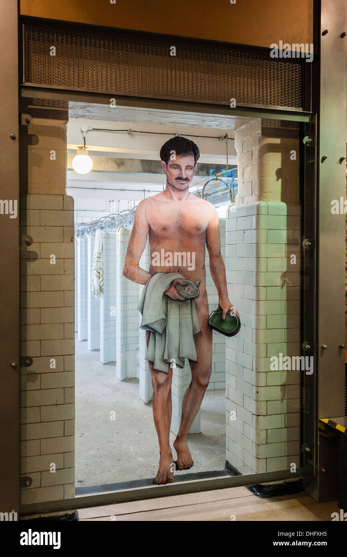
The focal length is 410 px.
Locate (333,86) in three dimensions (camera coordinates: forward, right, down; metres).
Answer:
(2.42, 0.96, -1.14)

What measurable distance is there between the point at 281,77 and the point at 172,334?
64.7 inches

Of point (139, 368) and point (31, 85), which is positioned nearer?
point (31, 85)

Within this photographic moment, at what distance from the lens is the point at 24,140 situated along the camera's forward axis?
208 centimetres

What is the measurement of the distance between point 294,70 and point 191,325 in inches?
64.3

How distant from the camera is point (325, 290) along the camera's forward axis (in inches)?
96.8

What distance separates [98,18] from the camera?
2.07 metres

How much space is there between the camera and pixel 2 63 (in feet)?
6.33

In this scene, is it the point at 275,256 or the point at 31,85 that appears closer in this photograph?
the point at 31,85

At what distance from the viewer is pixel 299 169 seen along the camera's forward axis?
8.40 feet

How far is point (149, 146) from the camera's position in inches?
92.4

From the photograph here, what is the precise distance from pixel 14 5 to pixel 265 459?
2.80 m

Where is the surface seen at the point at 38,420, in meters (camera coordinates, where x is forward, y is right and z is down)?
(2.13, -0.71, 0.74)

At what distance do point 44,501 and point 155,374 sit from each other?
2.83 feet

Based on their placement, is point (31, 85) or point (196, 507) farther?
point (196, 507)

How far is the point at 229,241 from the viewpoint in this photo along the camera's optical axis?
97.7 inches

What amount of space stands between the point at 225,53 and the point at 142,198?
94 cm

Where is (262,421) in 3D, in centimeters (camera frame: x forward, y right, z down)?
(248, 54, 87)

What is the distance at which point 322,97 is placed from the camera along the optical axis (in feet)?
7.91

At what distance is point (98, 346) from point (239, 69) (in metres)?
1.79

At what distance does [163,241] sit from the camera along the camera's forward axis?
226 centimetres
